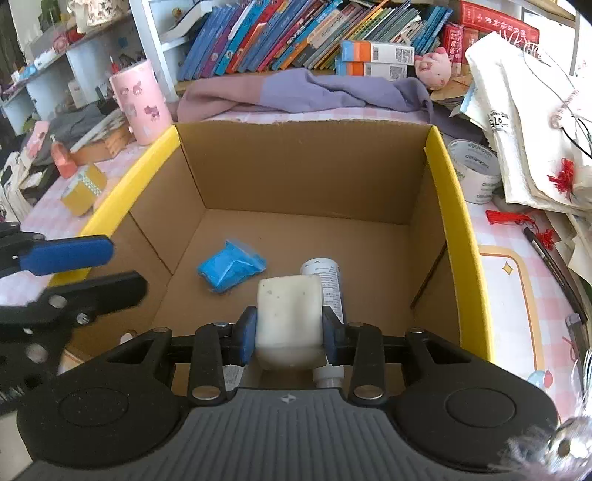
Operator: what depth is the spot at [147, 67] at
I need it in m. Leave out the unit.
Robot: 0.376
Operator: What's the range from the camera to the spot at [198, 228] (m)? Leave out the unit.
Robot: 0.304
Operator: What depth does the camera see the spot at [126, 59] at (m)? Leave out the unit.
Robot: 0.653
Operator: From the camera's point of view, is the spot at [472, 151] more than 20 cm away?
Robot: Yep
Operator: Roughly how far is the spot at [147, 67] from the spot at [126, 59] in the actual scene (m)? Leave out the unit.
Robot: 0.502
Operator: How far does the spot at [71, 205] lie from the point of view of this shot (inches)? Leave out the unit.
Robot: 13.2
